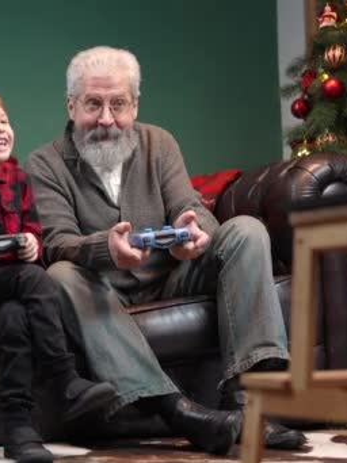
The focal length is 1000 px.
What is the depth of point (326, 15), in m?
3.920
